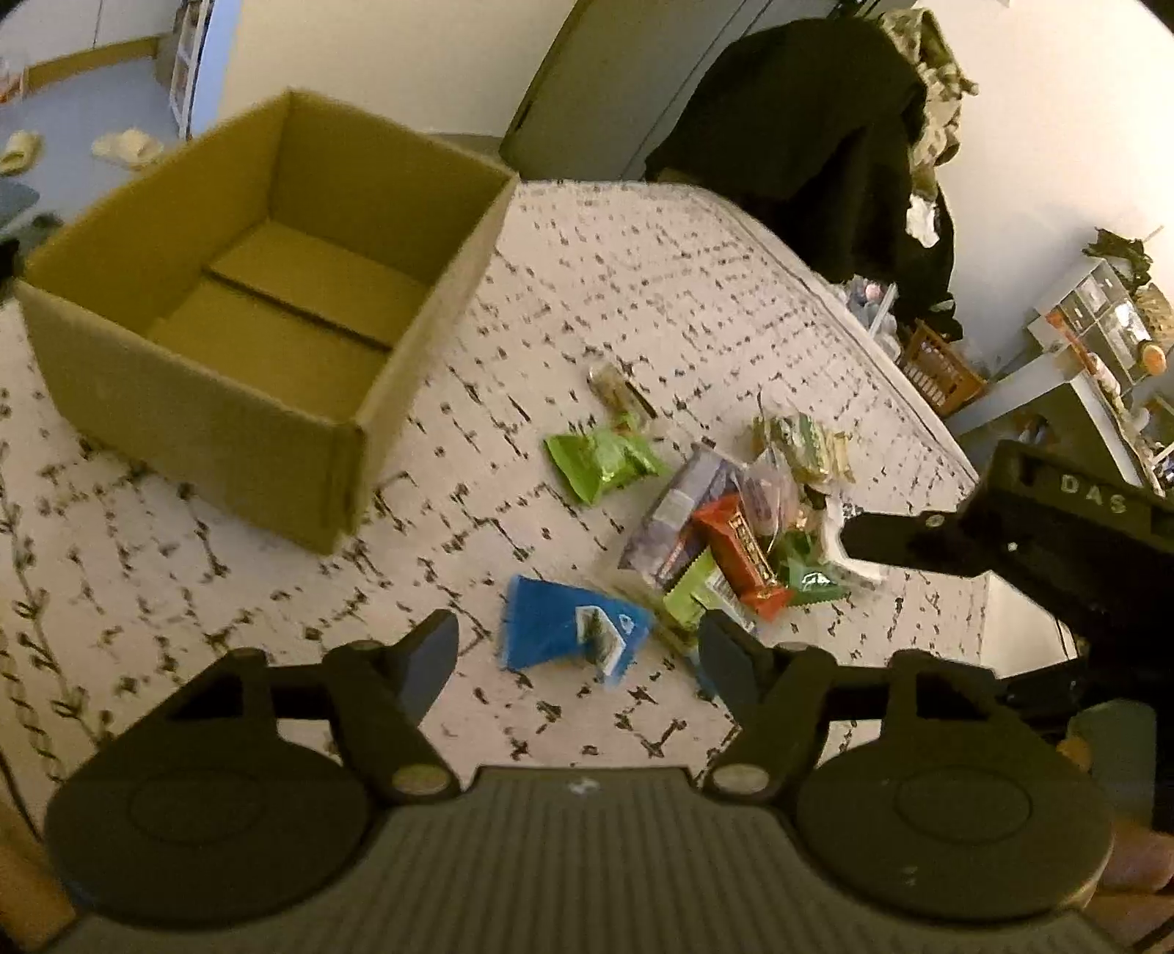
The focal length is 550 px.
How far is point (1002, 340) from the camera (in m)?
0.84
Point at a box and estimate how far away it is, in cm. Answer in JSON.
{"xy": [242, 319], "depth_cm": 24.5}
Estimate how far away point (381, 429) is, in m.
0.18
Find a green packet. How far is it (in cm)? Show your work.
Pixel: (596, 461)
Opposite edges: (593, 430), (619, 487)
Apparent size = sqrt((619 - 593)^2 + (487 - 430)^2) = 63 px
Actual size ≈ 3.4 cm
Depth = focal length * actual size / apparent size = 550 * 3.4 / 63 = 29.7 cm
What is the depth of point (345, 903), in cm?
3.7
